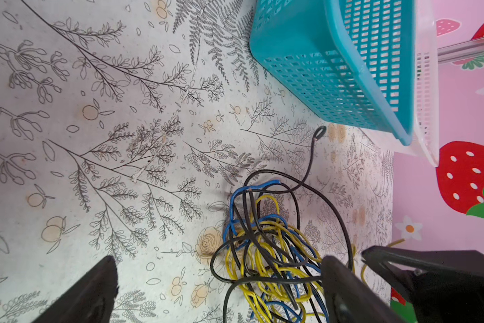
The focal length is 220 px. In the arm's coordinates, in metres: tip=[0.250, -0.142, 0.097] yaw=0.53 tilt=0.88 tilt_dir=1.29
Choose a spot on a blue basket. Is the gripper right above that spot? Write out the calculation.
Blue basket: pixel (331, 36)
Where the gripper would land: (135, 225)
Gap right in the picture ≈ 0.084 m
Gap up in the picture ≈ 0.119 m
Picture right, in the arm's axes = (cos(yaw), sin(yaw)) = (cos(0.53), sin(0.53)) = (0.863, 0.506)
Picture up, in the arm's axes = (-sin(yaw), cos(yaw)) = (-0.506, 0.863)
Move = gap right * picture right + gap up * picture up = 0.084 * (0.863, 0.506) + 0.119 * (-0.506, 0.863) = (0.012, 0.145) m
Target = tip + move = (0.250, -0.142) + (0.012, 0.145) = (0.262, 0.003) m
Distance to move = sqrt(0.012^2 + 0.145^2) = 0.145 m
Lined up (within 0.02 m)? 0.145 >= 0.02, so no
